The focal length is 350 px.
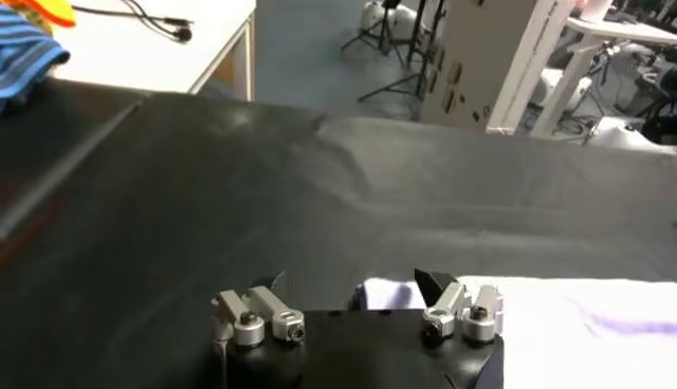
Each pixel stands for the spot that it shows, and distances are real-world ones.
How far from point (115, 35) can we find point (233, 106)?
310 mm

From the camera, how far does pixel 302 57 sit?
2.859 metres

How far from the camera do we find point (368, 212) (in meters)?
0.301

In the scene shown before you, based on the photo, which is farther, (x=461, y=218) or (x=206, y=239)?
(x=461, y=218)

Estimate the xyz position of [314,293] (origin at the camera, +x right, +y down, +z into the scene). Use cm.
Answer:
(-1.7, 6.6, 23.5)

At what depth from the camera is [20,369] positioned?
0.179m

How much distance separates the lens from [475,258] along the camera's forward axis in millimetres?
277

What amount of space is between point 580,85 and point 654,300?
9.272 feet

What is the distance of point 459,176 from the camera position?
0.362m

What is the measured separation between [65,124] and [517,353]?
0.442 metres

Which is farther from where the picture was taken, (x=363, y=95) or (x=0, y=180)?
(x=363, y=95)

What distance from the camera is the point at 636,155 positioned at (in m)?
0.446

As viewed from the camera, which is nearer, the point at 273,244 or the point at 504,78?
the point at 273,244

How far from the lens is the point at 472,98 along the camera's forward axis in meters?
1.322

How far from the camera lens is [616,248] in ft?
1.010

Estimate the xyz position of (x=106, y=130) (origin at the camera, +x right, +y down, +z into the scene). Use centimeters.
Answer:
(-23.3, -6.5, 34.4)

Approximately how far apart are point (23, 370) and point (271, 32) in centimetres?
350.8

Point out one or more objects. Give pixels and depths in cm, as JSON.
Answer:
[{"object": "shirt", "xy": [386, 295], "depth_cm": 24.8}]
